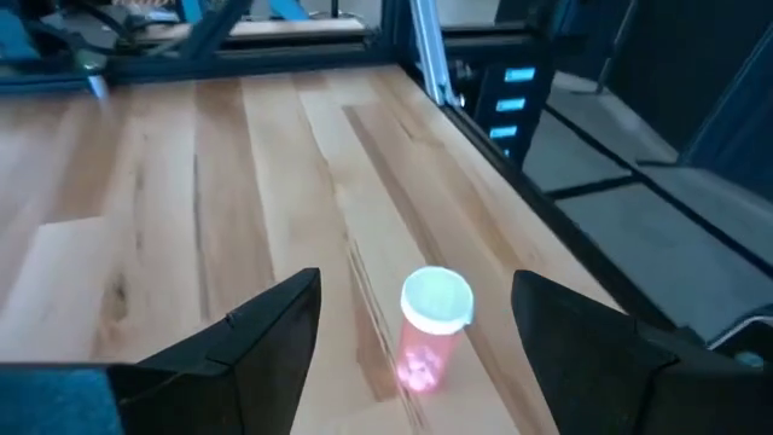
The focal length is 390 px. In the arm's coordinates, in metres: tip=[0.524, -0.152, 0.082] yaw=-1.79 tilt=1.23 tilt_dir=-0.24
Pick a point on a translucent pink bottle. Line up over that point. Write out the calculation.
Translucent pink bottle: at (429, 329)
Spot straight below the gripper: (402, 424)
Gap right in the picture ≈ 0.006 m
Gap up in the picture ≈ 0.012 m
Picture right, in the arm's axes = (cos(yaw), sin(yaw)) = (cos(-1.79), sin(-1.79)) = (-0.217, -0.976)
Picture up, in the arm's axes = (-sin(yaw), cos(yaw)) = (0.976, -0.217)
Move = gap right × picture right + gap up × picture up = 0.006 × (-0.217, -0.976) + 0.012 × (0.976, -0.217) = (0.010, -0.008) m
New position = tip + move = (0.524, -0.152) + (0.010, -0.008) = (0.534, -0.160) m
Distance to move = √(0.010² + (-0.008)²) = 0.013 m
Lined up before the move (within 0.02 m)? 0.013 < 0.02, so yes
